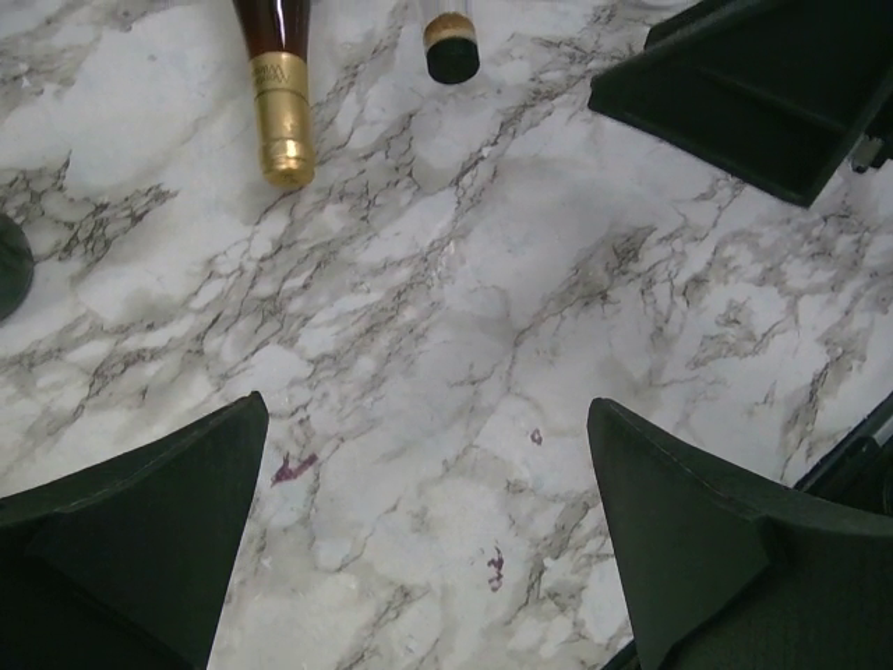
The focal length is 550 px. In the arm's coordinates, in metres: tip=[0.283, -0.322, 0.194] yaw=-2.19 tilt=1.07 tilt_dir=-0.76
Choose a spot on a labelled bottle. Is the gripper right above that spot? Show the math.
Labelled bottle: pixel (451, 38)
Where the gripper would land: (366, 426)
Offset right in the image ≈ 0.033 m
Offset up in the image ≈ 0.199 m
Image right, in the arm's axes = (cos(yaw), sin(yaw)) = (cos(-2.19), sin(-2.19)) = (-0.580, -0.814)
Image up, in the arm's axes = (-sin(yaw), cos(yaw)) = (0.814, -0.580)
Move = offset right × image right + offset up × image up = 0.033 × (-0.580, -0.814) + 0.199 × (0.814, -0.580) = (0.143, -0.142) m
Goal = tip + move = (0.283, -0.322) + (0.143, -0.142) = (0.426, -0.464) m
Length of the move = √(0.143² + (-0.142)²) = 0.202 m
Lined up (within 0.02 m)? 0.202 ≥ 0.02, so no
